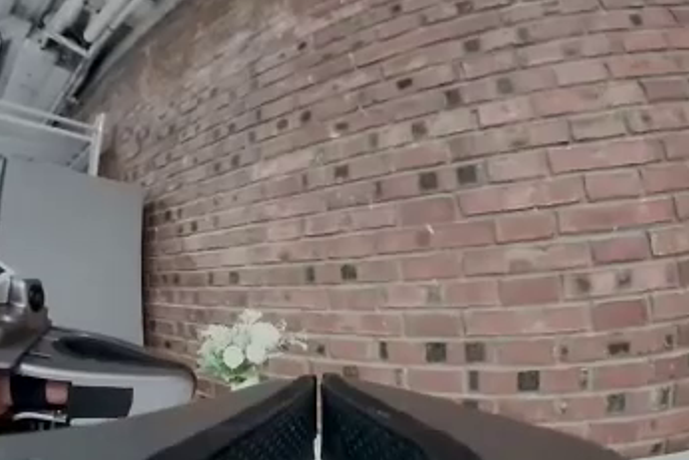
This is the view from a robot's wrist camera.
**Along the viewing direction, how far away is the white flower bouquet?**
0.508 m.

